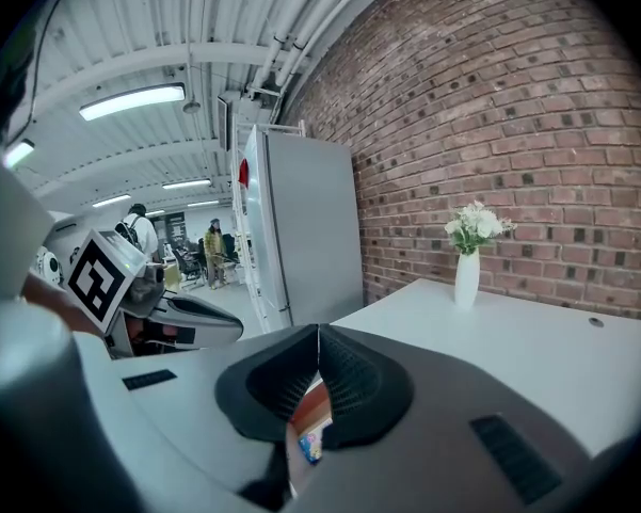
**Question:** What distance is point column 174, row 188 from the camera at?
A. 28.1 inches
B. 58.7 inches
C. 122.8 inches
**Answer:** C.

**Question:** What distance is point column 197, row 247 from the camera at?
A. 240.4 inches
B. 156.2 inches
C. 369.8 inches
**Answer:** B.

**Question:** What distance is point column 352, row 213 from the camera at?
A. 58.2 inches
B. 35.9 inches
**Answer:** B.

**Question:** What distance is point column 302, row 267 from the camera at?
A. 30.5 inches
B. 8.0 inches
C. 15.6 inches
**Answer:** A.

